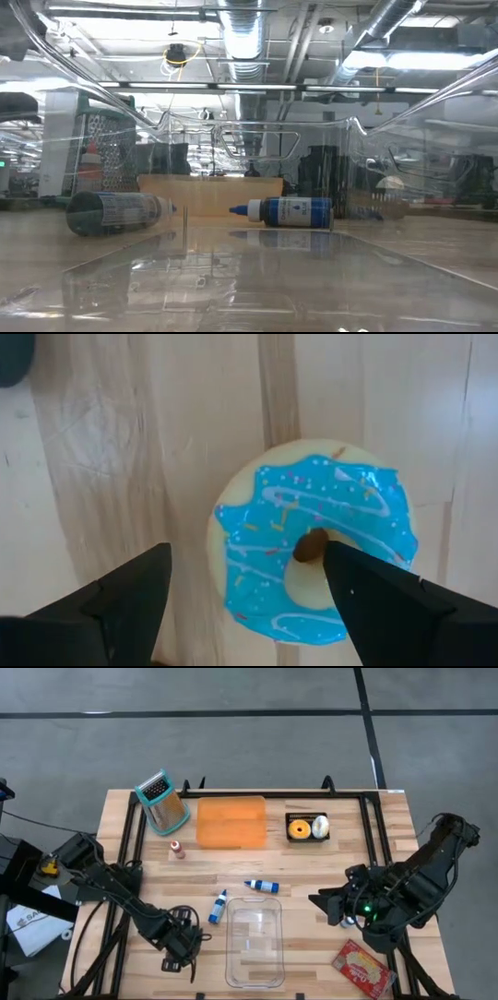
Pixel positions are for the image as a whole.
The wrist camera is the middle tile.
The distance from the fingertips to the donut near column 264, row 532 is 1.1 centimeters.
